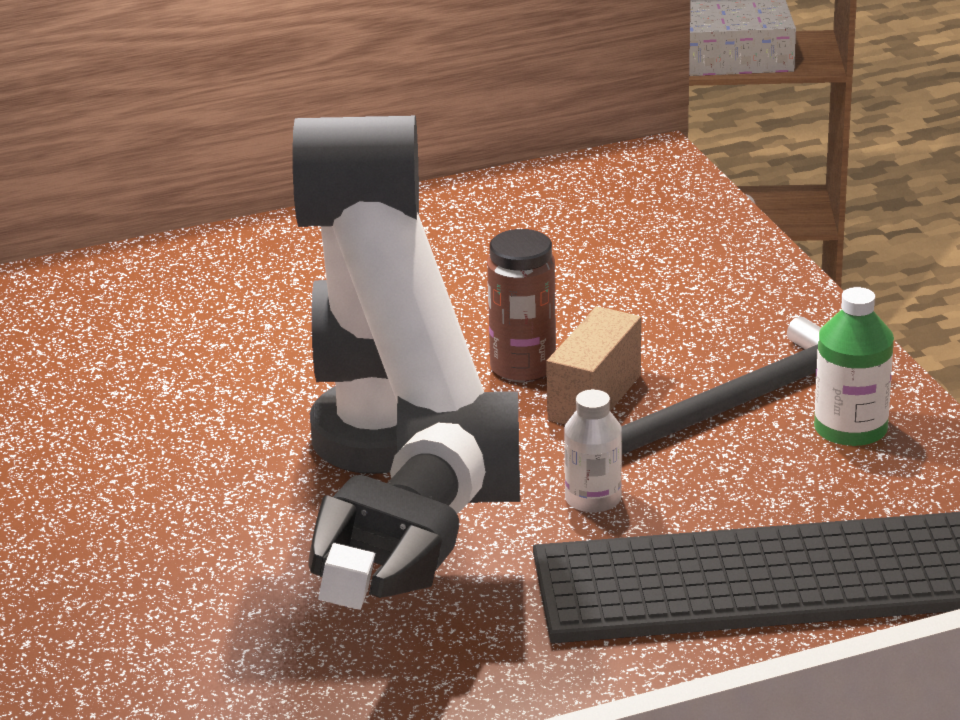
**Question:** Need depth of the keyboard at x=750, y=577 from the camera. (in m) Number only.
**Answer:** 2.2

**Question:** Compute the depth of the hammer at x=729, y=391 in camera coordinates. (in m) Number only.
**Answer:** 2.5

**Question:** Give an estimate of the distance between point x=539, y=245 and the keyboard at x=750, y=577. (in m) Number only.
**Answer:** 0.4

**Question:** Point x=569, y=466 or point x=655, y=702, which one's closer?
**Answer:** point x=655, y=702

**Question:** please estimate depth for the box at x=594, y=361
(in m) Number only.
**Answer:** 2.5

